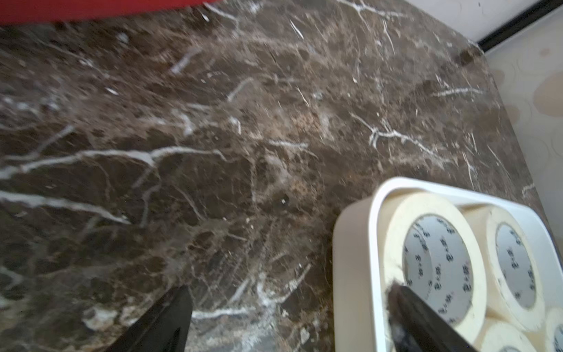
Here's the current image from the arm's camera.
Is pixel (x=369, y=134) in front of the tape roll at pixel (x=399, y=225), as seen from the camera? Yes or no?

No

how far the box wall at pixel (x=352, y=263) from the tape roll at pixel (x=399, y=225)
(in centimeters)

~4.8 centimeters

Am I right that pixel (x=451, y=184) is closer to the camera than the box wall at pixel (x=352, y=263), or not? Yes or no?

No

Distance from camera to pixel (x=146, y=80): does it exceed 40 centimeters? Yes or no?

No

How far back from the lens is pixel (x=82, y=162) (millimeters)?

~166 millimeters

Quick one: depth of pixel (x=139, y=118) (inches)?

~7.4 inches

